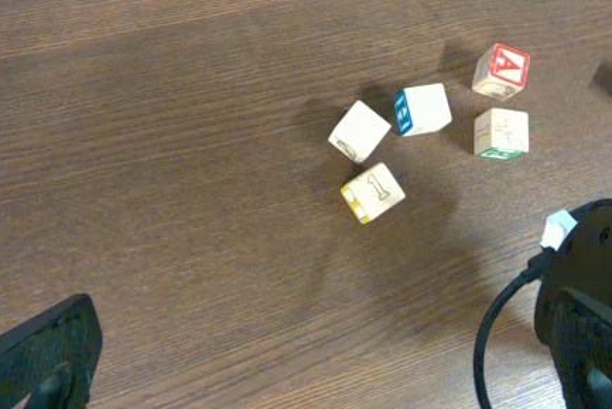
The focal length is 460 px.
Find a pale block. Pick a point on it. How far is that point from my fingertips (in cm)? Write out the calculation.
Where the fingertips would meet: pixel (323, 317), depth ≈ 9.5 cm
Pale block: pixel (372, 191), depth ≈ 31.5 cm
Ahead = object depth − fingertip depth = 31.5 − 9.5 = 22.0 cm
Right of the fingertips ≈ 3.2 cm
Down from the fingertips ≈ -0.9 cm
Distance = √(ahead² + right² + down²) = √(22.0² + 3.2² + (-0.9)²) = 22.2 cm
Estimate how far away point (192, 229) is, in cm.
32.2
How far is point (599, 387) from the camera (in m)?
0.082
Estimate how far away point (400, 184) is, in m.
0.352
